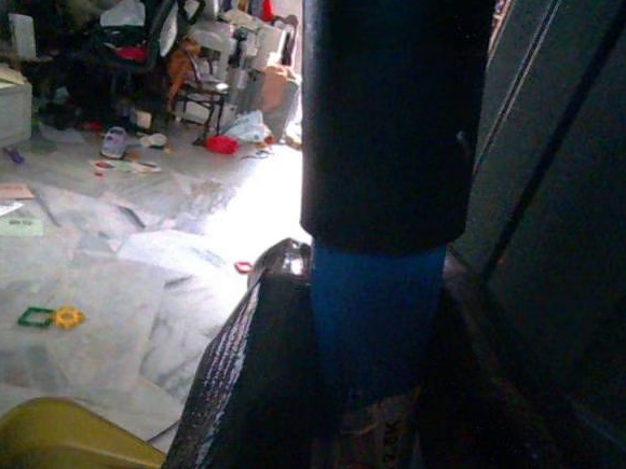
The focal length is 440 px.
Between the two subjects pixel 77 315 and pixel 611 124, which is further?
pixel 77 315

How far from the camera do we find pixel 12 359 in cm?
97.1

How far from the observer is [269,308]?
0.062 metres

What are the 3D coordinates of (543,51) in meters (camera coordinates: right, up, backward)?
(0.197, 0.157, -0.373)

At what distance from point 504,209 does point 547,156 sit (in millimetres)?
61

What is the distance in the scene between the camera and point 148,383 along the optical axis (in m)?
1.012

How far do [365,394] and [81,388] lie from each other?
1064 millimetres

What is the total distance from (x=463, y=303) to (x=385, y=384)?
1.8 cm

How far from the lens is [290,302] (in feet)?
0.206

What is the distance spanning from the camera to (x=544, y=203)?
419mm

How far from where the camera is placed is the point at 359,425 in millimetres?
72

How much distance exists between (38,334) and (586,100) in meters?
1.171

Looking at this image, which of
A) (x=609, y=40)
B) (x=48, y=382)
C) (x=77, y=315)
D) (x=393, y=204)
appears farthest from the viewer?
(x=77, y=315)

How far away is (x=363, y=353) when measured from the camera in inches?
2.63

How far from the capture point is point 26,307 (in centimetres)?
111.2

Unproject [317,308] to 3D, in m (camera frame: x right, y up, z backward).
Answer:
(0.001, -0.011, -0.065)

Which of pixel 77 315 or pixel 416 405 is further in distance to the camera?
pixel 77 315

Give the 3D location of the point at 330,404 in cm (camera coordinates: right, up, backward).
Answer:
(0.3, -2.6, -6.7)

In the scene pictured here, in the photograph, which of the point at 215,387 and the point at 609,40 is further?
the point at 609,40

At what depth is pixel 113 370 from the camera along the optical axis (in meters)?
1.017

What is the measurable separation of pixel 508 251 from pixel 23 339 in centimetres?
107.2

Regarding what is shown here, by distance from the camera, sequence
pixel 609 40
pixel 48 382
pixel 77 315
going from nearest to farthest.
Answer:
pixel 609 40, pixel 48 382, pixel 77 315

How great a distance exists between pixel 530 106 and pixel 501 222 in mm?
113
